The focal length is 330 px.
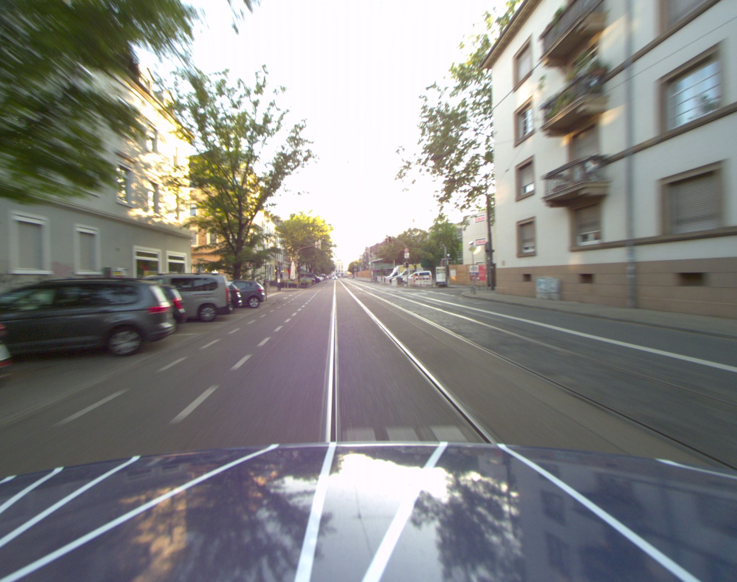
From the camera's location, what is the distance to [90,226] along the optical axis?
42.3 ft

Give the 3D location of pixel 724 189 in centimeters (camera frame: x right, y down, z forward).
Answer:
(939, -275, 981)

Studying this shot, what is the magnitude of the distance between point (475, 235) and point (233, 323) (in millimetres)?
35935

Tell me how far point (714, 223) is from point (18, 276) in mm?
21398

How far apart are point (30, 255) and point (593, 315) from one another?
19739 millimetres

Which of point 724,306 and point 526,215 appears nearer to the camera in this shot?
point 724,306

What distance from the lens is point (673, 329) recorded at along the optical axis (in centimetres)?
942

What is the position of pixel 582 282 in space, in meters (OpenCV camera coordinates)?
(8.98, -0.38, 15.16)

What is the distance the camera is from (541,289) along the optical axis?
56.6 feet

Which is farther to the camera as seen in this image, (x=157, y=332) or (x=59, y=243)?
(x=59, y=243)

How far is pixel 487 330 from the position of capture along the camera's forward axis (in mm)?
9905

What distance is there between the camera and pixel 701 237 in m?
10.4

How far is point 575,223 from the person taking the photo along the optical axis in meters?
15.3

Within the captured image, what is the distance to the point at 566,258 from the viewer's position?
15.9m

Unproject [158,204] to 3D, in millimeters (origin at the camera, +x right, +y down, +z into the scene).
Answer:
(-12832, -5227, 18326)

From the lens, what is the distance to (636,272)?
1254 cm

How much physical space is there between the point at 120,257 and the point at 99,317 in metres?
11.4

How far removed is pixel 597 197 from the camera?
44.4 feet

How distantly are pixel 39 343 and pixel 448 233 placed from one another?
69.4 metres

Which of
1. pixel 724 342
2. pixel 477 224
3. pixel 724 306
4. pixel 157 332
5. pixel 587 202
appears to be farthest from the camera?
pixel 477 224

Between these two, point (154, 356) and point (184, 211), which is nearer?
point (154, 356)

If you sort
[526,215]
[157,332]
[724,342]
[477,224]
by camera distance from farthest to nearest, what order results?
[477,224] > [526,215] > [724,342] > [157,332]

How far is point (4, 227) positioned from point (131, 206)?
6878mm
